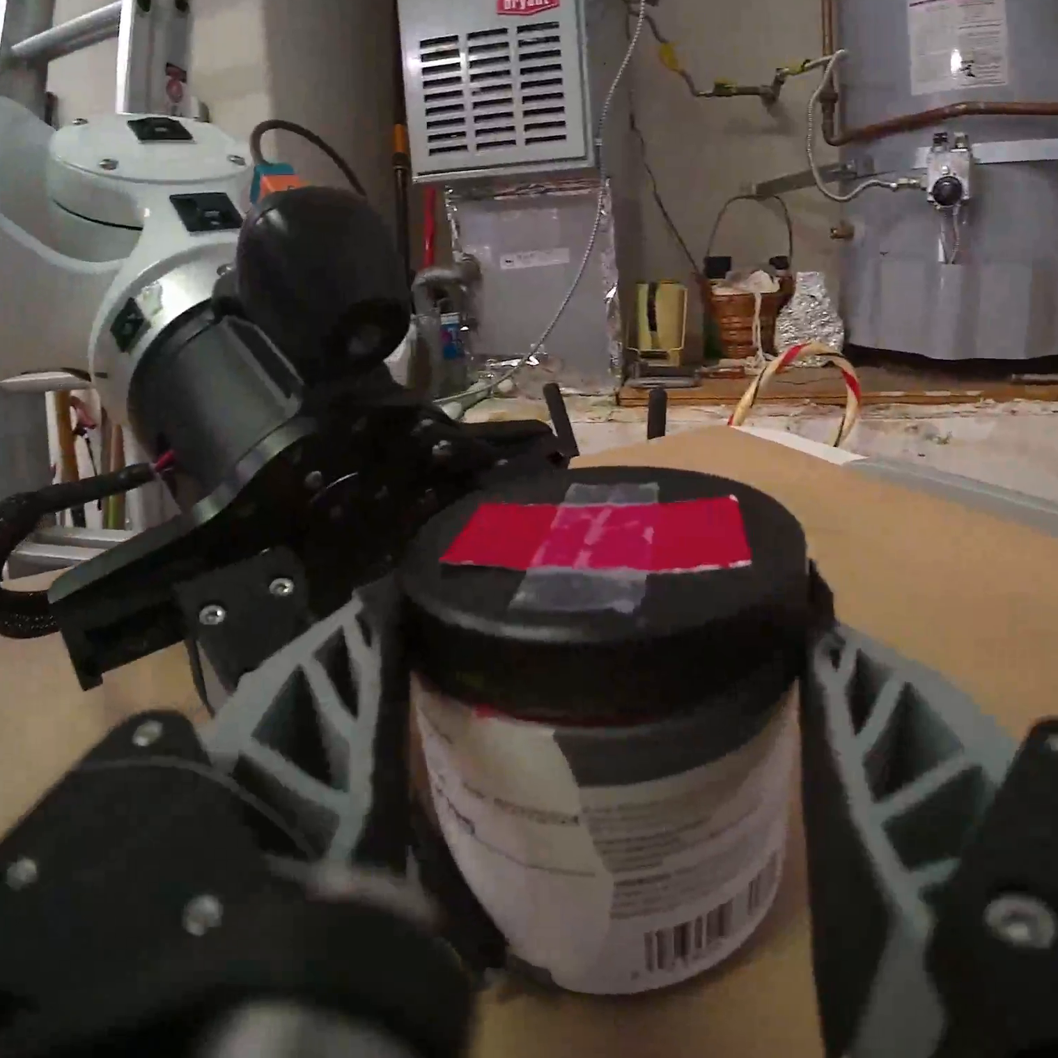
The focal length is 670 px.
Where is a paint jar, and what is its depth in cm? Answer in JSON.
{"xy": [607, 622], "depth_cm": 9.2}
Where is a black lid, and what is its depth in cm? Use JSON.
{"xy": [705, 632], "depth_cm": 9.1}
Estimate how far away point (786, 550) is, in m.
0.109
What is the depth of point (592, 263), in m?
1.421
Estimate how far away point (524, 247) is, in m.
1.442
